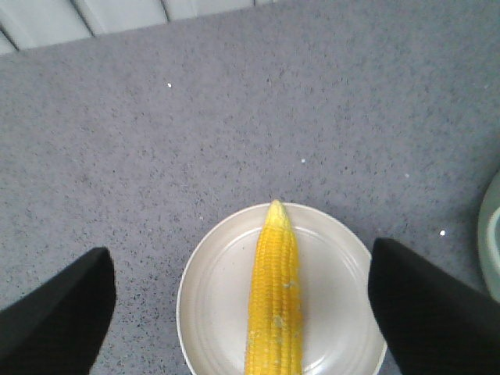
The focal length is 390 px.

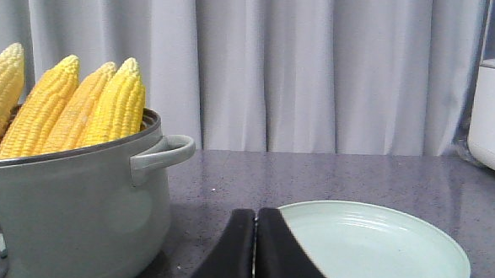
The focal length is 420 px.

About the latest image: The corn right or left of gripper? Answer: left
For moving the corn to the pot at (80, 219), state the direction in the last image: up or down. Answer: down
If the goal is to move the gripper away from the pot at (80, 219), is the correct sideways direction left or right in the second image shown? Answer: right
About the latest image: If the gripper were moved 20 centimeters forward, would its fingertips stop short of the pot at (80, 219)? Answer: no
